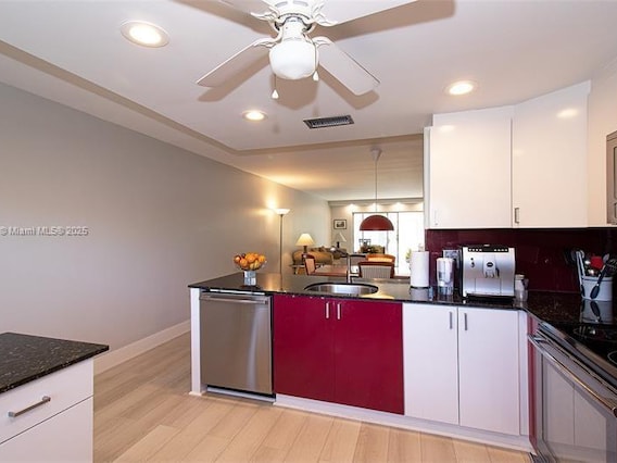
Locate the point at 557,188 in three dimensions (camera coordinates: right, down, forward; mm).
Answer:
(1602, -276, 2215)

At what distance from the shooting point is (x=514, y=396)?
208 centimetres

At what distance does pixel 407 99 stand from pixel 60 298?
317 centimetres

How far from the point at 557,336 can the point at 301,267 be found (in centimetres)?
612

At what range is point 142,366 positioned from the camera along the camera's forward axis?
322cm

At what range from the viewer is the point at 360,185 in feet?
25.4

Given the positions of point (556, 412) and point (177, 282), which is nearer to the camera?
point (556, 412)

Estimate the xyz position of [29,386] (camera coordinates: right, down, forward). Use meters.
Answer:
(-0.93, 0.52, 1.07)

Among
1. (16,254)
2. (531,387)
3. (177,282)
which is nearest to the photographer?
(531,387)

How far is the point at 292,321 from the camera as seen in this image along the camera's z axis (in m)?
2.49

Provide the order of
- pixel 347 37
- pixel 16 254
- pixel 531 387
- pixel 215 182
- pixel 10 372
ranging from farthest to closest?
pixel 215 182, pixel 16 254, pixel 531 387, pixel 347 37, pixel 10 372

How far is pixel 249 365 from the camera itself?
259cm

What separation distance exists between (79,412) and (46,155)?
7.56 ft

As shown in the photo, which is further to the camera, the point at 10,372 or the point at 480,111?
the point at 480,111

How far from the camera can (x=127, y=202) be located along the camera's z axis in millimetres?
3420

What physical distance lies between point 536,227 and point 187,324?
3.94 m

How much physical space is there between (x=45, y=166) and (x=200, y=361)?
204 cm

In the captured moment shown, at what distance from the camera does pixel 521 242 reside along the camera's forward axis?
2.69 meters

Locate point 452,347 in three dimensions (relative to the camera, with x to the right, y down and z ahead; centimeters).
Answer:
(92, 75, 219)

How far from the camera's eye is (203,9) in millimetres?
1367

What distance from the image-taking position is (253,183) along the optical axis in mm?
6261

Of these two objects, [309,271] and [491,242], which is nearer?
[491,242]

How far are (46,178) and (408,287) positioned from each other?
308cm
